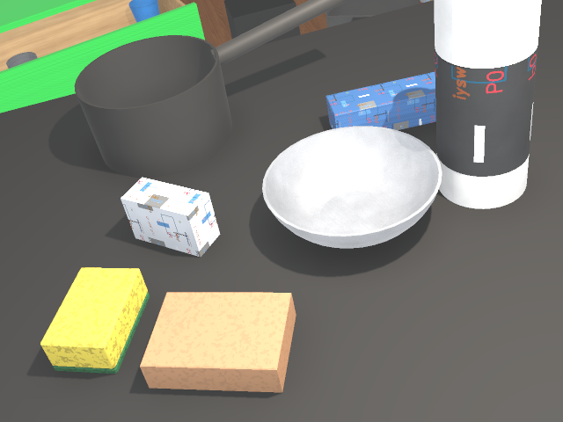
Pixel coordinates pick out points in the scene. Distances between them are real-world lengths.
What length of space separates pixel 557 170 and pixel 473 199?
103mm

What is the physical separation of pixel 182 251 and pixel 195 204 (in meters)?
0.06

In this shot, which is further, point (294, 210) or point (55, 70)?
point (55, 70)

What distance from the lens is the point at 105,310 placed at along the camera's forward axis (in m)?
0.62

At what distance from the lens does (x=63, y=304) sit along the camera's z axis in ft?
2.08

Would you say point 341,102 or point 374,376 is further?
point 341,102

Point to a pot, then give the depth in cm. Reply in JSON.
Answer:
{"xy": [163, 76], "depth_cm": 92.7}

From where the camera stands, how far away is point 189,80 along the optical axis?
92.5 cm

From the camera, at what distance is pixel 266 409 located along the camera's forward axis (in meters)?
0.56

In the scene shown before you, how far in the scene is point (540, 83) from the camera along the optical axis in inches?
33.71

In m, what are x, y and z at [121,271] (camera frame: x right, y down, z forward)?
(-0.146, 0.055, 0.655)

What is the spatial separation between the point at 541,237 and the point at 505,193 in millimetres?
57

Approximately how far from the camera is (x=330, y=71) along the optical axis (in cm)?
95.5

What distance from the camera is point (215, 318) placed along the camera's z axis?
1.975 feet

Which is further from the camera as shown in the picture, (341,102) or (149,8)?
(149,8)

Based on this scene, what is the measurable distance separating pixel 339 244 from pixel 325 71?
38.1 centimetres

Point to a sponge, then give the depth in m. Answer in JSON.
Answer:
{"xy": [96, 320], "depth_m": 0.612}

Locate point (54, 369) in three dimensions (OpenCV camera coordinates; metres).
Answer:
(-0.199, 0.139, 0.626)

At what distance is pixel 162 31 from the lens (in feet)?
5.28
